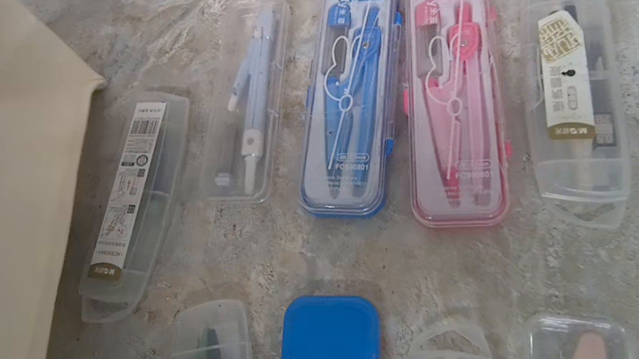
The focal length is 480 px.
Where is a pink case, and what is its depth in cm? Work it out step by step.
Pixel: (460, 147)
Edge pixels: (404, 99), (498, 90)
Size in pixels = √((498 - 404)² + (99 - 90)²) = 94 px
True size ≈ 5.4 cm
Depth = focal length · true size / size in pixels = 480 · 5.4 / 94 = 27.6 cm
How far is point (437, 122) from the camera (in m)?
0.27
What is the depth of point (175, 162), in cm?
32.1
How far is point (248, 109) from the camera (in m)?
0.32
